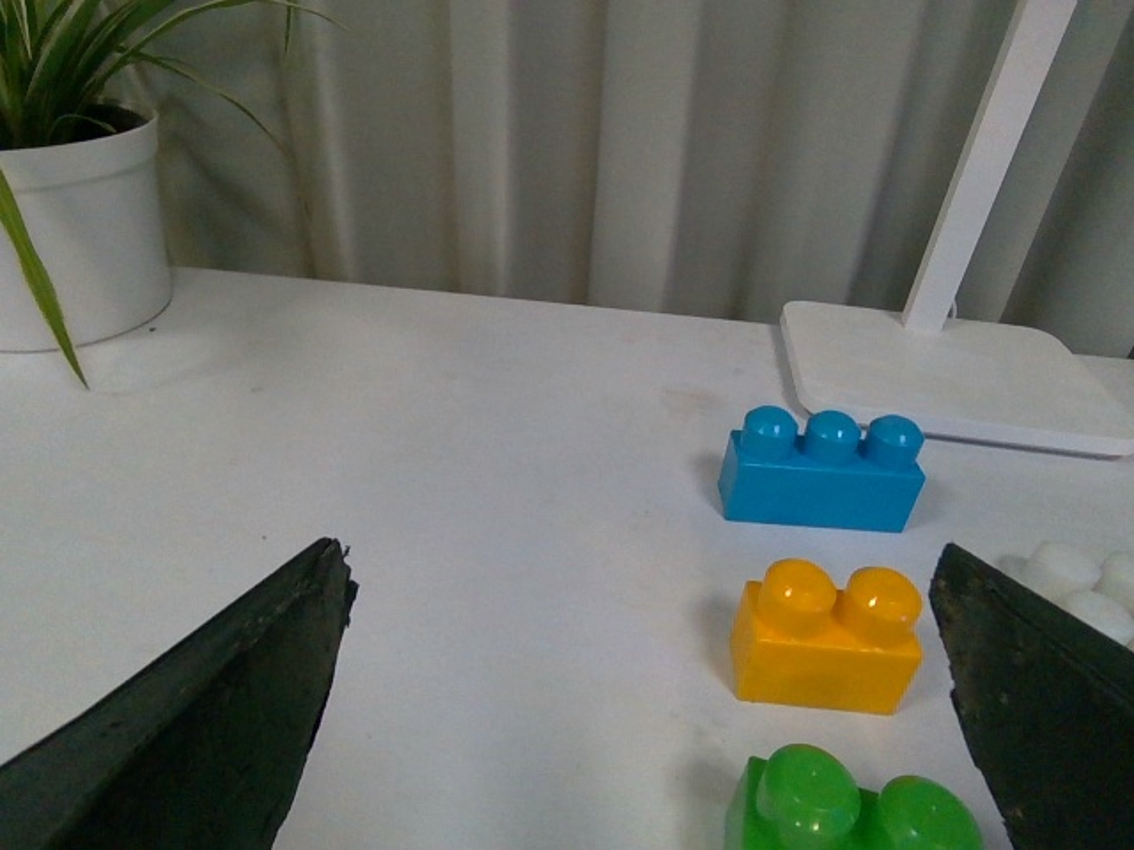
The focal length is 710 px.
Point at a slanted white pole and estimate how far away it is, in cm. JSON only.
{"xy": [931, 309], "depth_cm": 54.4}
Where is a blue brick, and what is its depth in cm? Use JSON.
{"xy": [828, 477], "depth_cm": 36.1}
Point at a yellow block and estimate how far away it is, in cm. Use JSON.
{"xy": [817, 645], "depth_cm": 26.6}
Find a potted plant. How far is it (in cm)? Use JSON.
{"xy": [80, 243], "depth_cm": 45.6}
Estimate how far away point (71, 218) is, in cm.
44.2
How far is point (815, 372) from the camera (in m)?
0.487
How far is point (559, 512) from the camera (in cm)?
38.2
